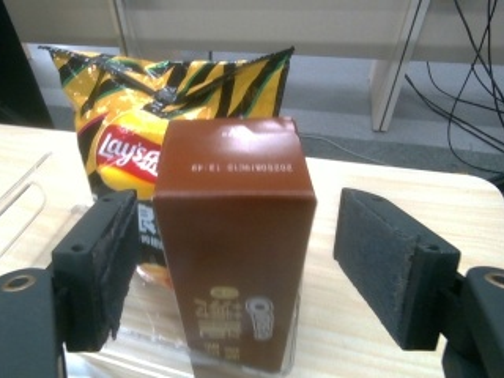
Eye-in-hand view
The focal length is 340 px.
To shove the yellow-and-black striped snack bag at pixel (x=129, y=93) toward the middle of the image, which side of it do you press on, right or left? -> Left.
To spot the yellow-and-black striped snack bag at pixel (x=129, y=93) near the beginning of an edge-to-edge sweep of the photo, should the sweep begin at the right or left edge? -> Left.
